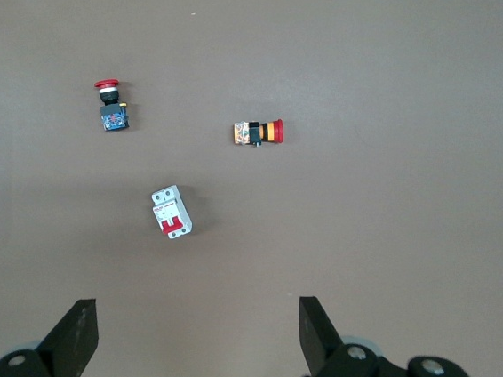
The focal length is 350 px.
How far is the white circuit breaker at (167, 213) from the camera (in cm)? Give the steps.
Actual span ≈ 4.7 cm
Edge pixels: (156, 218), (184, 207)
Span in the image = √((184 − 156)² + (218 − 207)²) = 30 px
Distance = focal length × actual span ÷ span in the image = 350 × 4.7 ÷ 30 = 54.8 cm
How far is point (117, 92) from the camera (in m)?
0.546
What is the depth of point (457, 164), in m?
0.560
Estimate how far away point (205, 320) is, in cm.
60.5
